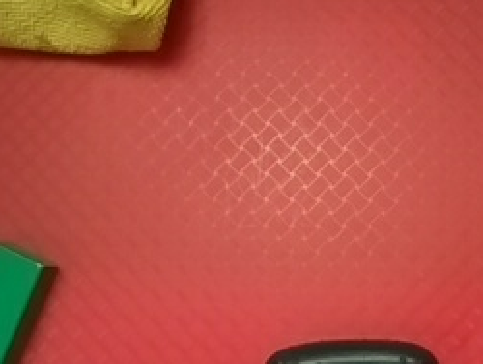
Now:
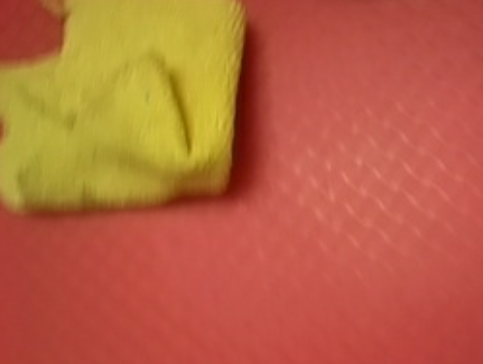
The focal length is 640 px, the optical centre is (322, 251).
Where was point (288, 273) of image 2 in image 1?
[198, 129]
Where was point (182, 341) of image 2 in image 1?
[101, 171]
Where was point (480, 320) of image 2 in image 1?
[345, 186]
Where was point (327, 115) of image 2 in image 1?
[249, 10]
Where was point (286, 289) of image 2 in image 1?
[195, 141]
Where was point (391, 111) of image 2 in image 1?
[300, 15]
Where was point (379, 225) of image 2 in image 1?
[277, 101]
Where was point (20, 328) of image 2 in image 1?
out of view
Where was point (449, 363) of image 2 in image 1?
[316, 216]
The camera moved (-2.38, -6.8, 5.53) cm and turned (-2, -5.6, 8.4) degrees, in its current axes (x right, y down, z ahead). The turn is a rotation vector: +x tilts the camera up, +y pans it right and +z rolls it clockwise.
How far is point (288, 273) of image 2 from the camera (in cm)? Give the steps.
In image 1: (198, 129)
Lens distortion: small
With the camera's turn undone = (198, 129) rotated by (2, 5.6, -8.4) degrees = (243, 123)
Disparity in y = 123 - 273 = -150 px
Pixels from centre = 123 - 251 = -128 px
Depth = (focal length * move down - pixels from centre * move ahead) / disparity = (640 * (-6.8) - (-128) * 5.53) / (-150) = (-4352 - (-707.84)) / (-150) = -3644.16 / (-150) = 24.3 cm
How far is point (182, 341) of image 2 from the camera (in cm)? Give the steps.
In image 1: (101, 171)
Lens distortion: small
With the camera's turn undone = (101, 171) rotated by (2, 5.6, -8.4) degrees = (157, 179)
Disparity in y = 179 - 341 = -162 px
Pixels from centre = 179 - 251 = -72 px
Depth = (focal length * move down - pixels from centre * move ahead) / disparity = (640 * (-6.8) - (-72) * 5.53) / (-162) = (-4352 - (-398.16)) / (-162) = -3953.84 / (-162) = 24.4 cm
